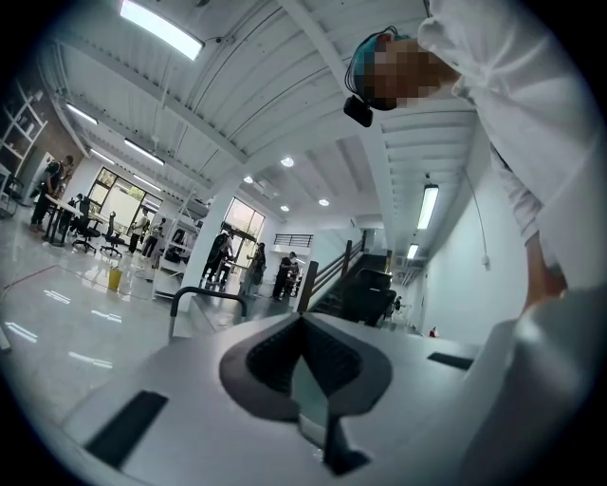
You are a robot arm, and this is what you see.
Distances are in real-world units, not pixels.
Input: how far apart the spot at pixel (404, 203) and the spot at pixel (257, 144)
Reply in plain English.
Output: Close to 2.71 m.
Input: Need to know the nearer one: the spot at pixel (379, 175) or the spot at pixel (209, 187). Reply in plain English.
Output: The spot at pixel (379, 175).
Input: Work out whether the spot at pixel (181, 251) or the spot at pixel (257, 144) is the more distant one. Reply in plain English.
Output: It's the spot at pixel (181, 251).
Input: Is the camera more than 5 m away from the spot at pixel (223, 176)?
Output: no
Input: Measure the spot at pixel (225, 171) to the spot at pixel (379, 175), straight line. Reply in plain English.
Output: 2.94 m
